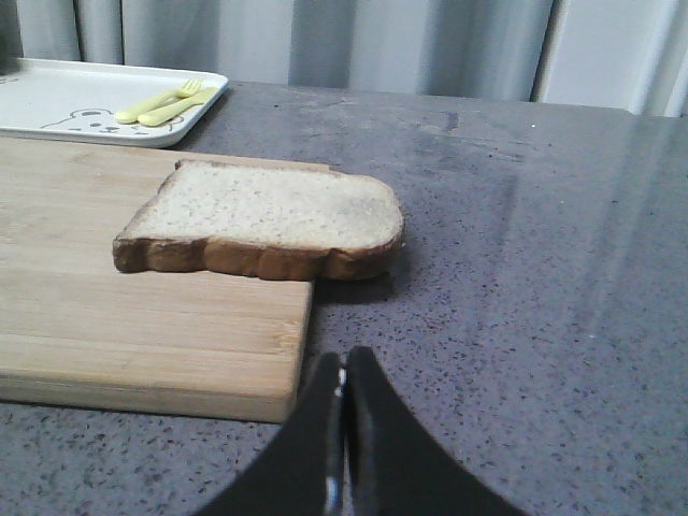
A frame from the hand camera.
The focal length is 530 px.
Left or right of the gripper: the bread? left
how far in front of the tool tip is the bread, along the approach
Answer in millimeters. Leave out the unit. 162
